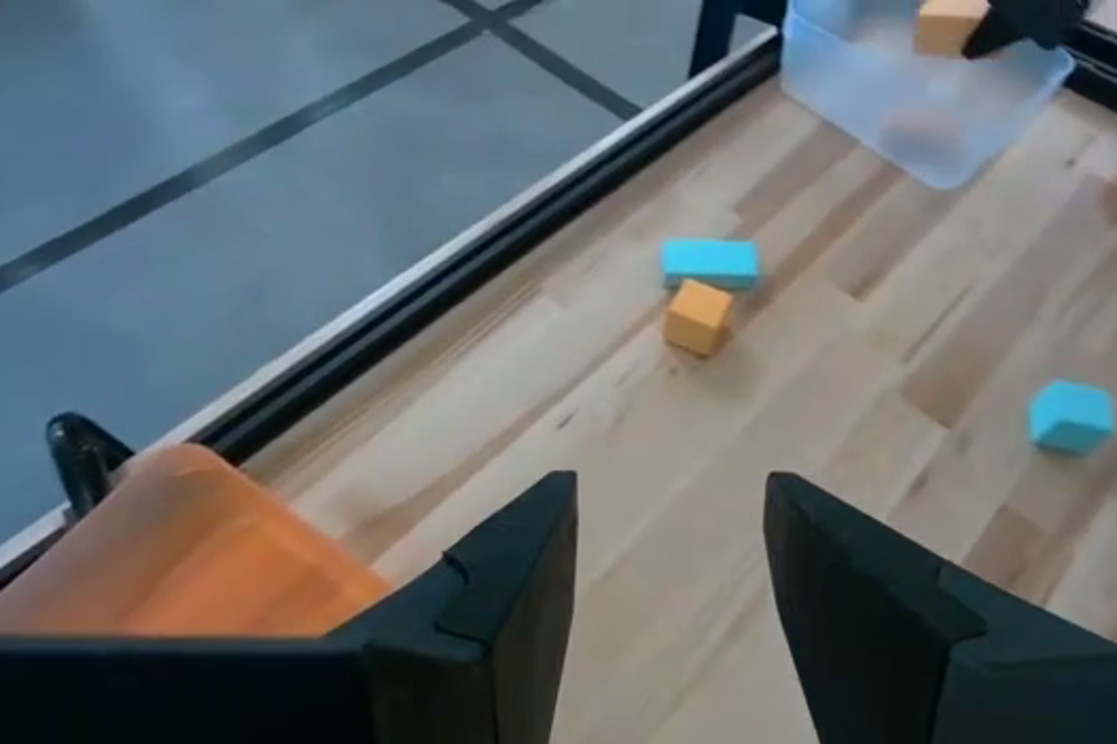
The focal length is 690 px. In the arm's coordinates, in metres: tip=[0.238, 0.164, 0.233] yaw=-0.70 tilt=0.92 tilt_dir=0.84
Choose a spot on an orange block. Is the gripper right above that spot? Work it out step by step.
Orange block: pixel (702, 306)
Going straight down, the gripper lands at: (621, 720)
Gap right in the image ~ 0.046 m
Gap up in the image ~ 0.220 m
Image right, in the arm's axes = (cos(yaw), sin(yaw)) = (cos(-0.70), sin(-0.70)) = (0.765, -0.644)
Image up, in the arm's axes = (-sin(yaw), cos(yaw)) = (0.644, 0.765)
Move = gap right * image right + gap up * image up = 0.046 * (0.765, -0.644) + 0.220 * (0.644, 0.765) = (0.177, 0.139) m
Target = tip + move = (0.238, 0.164) + (0.177, 0.139) = (0.415, 0.303) m
Distance to move = sqrt(0.177**2 + 0.139**2) = 0.225 m
Lined up (within 0.02 m)? 0.225 >= 0.02, so no
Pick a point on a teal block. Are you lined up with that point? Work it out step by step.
Teal block: pixel (1073, 405)
Going straight down, the gripper lands at: (621, 720)
Gap right in the image ~ 0.255 m
Gap up in the image ~ 0.160 m
Image right, in the arm's axes = (cos(yaw), sin(yaw)) = (cos(-0.70), sin(-0.70)) = (0.765, -0.644)
Image up, in the arm's axes = (-sin(yaw), cos(yaw)) = (0.644, 0.765)
Move = gap right * image right + gap up * image up = 0.255 * (0.765, -0.644) + 0.160 * (0.644, 0.765) = (0.298, -0.042) m
Target = tip + move = (0.238, 0.164) + (0.298, -0.042) = (0.536, 0.122) m
Distance to move = sqrt(0.298**2 + (-0.042)**2) = 0.301 m
Lined up (within 0.02 m)? 0.301 >= 0.02, so no
